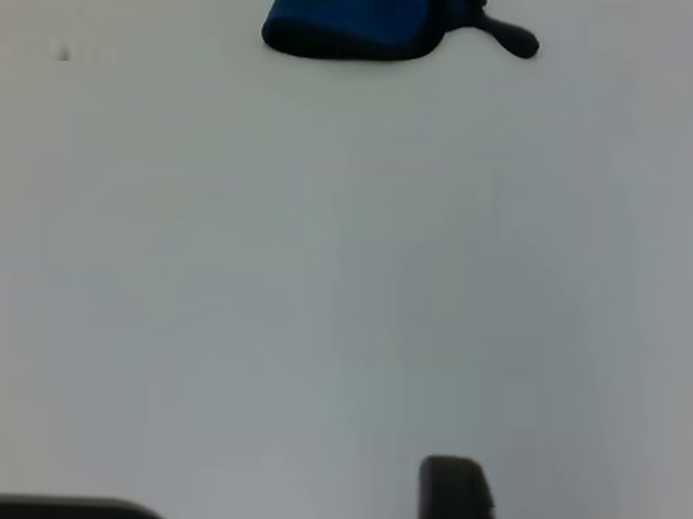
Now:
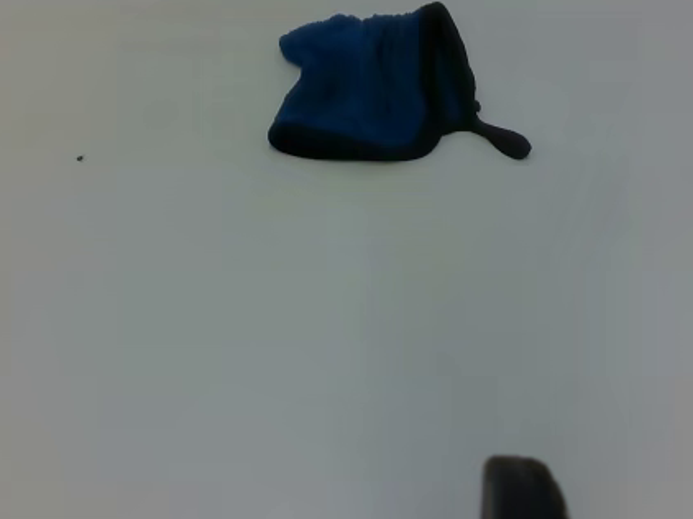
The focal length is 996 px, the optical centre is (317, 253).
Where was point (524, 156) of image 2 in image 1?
[532, 55]
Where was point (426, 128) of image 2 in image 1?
[428, 24]
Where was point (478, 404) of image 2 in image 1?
[480, 318]
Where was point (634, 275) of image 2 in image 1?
[644, 181]
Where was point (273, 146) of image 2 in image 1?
[267, 44]
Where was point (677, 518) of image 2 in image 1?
[680, 432]
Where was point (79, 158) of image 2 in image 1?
[62, 57]
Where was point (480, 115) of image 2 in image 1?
[486, 10]
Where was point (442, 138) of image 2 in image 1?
[446, 35]
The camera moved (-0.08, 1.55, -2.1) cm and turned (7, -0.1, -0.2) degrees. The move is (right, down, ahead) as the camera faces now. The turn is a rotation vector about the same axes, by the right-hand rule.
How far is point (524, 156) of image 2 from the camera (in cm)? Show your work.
In image 1: (532, 55)
Lens distortion: small
Corrected for the turn = (532, 55) rotated by (-7, 0.1, 0.2) degrees = (531, 180)
Parallax in y = 180 − 156 = 24 px
Pixels from centre = 180 − 253 = -73 px
Depth = (focal length × move down − pixels from centre × move ahead) ÷ parallax = (996 × 1.55 − (-73) × (-2.1)) ÷ 24 = (1543.8 − 153.3) ÷ 24 = 1390.5 ÷ 24 = 57.9 cm
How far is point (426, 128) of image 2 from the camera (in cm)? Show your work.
In image 1: (428, 24)
Lens distortion: small
Corrected for the turn = (428, 24) rotated by (-7, 0.1, 0.2) degrees = (428, 150)
Parallax in y = 150 − 128 = 22 px
Pixels from centre = 150 − 253 = -103 px
Depth = (focal length × move down − pixels from centre × move ahead) ÷ parallax = (996 × 1.55 − (-103) × (-2.1)) ÷ 22 = (1543.8 − 216.3) ÷ 22 = 1327.5 ÷ 22 = 60.3 cm
